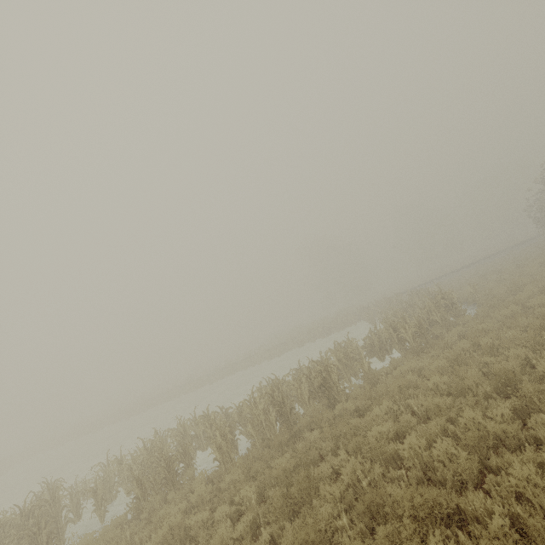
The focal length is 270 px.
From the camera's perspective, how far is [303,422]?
900 centimetres

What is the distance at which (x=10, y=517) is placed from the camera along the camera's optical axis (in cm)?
844

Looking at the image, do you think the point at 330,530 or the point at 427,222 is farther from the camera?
the point at 427,222

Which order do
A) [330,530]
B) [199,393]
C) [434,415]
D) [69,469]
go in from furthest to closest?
[199,393] → [69,469] → [434,415] → [330,530]

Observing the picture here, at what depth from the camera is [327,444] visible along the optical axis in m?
7.23

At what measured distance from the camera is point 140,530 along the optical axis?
6.91 meters

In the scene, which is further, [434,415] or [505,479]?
[434,415]

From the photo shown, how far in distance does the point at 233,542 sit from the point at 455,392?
5896mm

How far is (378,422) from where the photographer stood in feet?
23.3

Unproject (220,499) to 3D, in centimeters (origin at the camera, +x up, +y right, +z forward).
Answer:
(-601, -139, 722)

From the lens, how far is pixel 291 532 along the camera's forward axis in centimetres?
472

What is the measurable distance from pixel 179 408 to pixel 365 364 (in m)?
26.6

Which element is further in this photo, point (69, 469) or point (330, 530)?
point (69, 469)

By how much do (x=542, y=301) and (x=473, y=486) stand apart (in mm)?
9467

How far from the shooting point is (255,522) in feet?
18.9

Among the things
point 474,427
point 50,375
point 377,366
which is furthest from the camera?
point 50,375

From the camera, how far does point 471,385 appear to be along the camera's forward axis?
698 centimetres

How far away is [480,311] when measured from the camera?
13.2m

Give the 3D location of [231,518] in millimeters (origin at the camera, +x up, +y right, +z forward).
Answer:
(-5610, -943, 6223)
